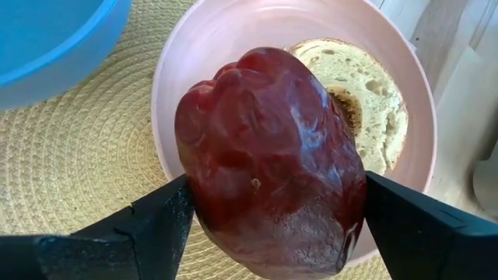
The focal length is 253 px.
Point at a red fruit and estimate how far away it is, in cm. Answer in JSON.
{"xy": [272, 156], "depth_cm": 7.6}
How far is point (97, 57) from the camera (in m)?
0.129
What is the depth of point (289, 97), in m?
0.079
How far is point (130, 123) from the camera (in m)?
0.156
